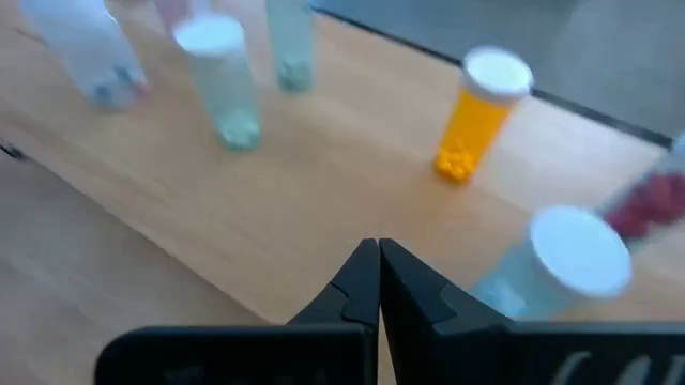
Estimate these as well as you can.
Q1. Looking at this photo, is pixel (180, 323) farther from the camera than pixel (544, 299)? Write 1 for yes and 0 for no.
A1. 1

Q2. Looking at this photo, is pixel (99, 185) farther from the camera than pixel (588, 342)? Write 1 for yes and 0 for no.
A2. 1

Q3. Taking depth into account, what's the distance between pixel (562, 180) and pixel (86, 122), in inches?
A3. 10.4 in.

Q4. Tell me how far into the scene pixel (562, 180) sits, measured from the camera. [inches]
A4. 7.4 in.

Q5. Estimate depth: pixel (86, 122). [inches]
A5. 7.5 in.

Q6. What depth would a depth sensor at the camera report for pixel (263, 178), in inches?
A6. 7.0 in.

